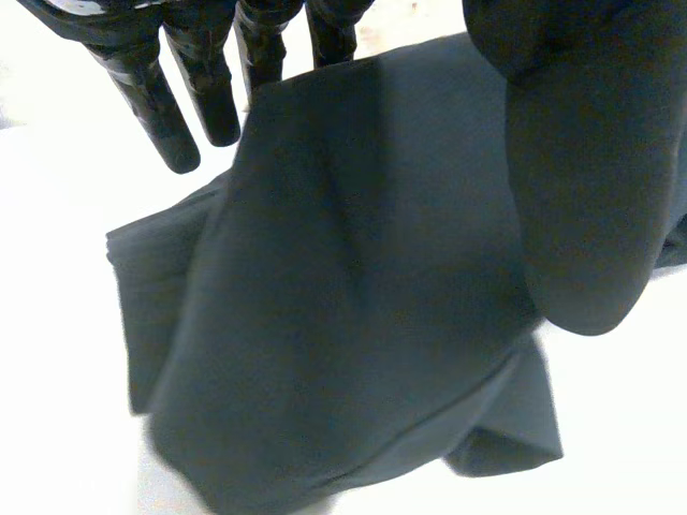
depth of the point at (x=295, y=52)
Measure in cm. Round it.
67 cm

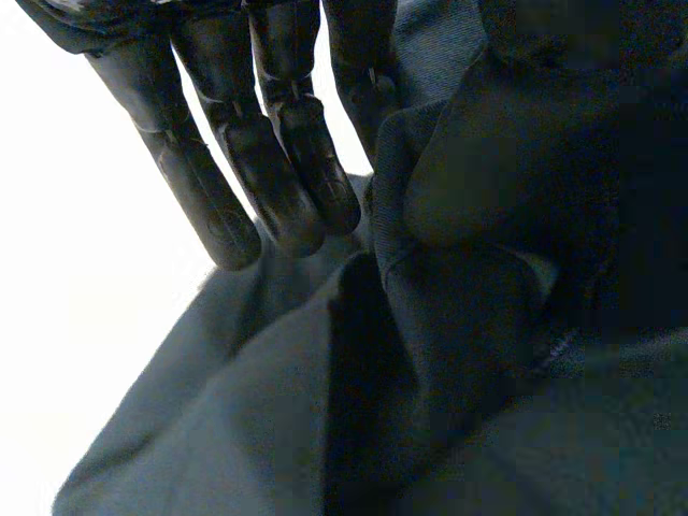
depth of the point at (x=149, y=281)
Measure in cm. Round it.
55 cm

